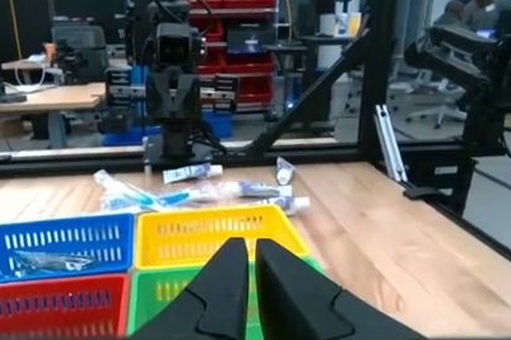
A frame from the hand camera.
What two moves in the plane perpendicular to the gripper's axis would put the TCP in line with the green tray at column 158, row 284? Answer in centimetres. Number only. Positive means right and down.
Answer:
(-5.6, 13.1)
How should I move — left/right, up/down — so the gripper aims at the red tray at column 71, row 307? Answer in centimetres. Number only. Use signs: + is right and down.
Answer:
(-12.5, 14.5)
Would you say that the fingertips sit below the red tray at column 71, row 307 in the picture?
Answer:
no
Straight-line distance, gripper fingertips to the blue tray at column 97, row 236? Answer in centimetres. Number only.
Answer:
35.4
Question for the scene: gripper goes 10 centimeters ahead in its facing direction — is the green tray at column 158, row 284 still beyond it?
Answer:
yes
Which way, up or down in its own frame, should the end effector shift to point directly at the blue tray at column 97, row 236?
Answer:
down
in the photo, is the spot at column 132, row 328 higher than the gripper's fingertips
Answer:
no
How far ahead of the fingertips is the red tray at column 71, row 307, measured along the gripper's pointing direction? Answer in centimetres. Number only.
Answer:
17.9
